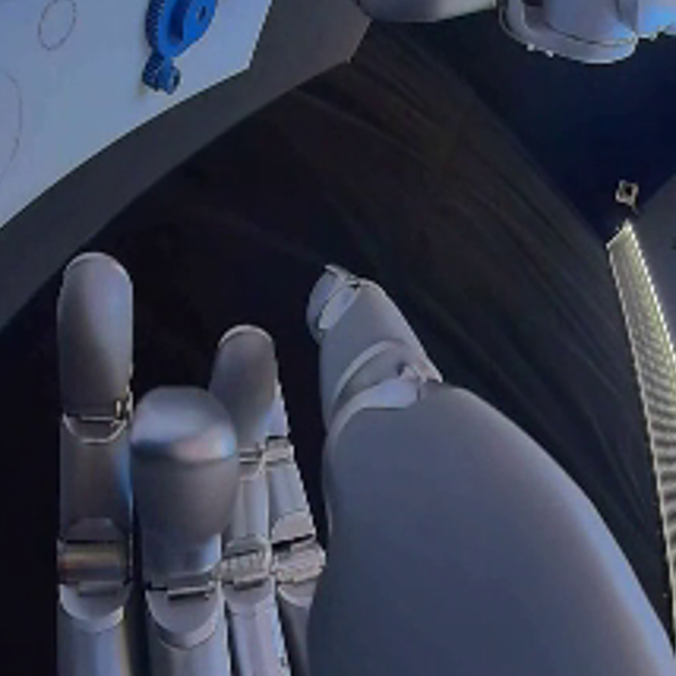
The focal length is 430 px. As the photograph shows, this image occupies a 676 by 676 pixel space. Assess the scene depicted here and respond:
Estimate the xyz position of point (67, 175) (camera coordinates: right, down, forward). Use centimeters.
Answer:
(-18.8, -9.9, 26.8)

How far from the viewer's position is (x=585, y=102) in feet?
7.729

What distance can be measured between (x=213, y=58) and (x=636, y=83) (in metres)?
2.907

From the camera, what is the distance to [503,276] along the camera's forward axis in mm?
1487

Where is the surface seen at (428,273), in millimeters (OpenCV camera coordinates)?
(255, -154, 1219)

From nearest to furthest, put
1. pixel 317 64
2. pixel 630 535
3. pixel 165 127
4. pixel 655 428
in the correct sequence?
pixel 165 127
pixel 317 64
pixel 630 535
pixel 655 428

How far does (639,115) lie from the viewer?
2280 mm

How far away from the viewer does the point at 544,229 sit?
2.026 metres

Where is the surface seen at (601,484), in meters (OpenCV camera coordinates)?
(0.899, 0.366, 1.236)

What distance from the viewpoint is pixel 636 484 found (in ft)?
4.541

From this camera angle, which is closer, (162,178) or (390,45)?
(162,178)

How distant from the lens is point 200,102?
0.396 m

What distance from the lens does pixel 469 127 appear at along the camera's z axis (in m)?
2.097

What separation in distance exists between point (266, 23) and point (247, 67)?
0.044 meters

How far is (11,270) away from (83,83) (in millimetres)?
109

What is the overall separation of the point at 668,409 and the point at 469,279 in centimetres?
119.2

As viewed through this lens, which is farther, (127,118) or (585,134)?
(585,134)

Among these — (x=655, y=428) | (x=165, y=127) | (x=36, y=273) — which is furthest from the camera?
(x=655, y=428)

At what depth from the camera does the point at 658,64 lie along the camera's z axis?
207.9cm

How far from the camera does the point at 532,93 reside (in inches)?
95.54

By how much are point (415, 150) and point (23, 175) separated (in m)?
1.525

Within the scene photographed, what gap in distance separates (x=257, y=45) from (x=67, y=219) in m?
0.247

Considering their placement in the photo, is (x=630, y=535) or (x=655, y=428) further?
(x=655, y=428)
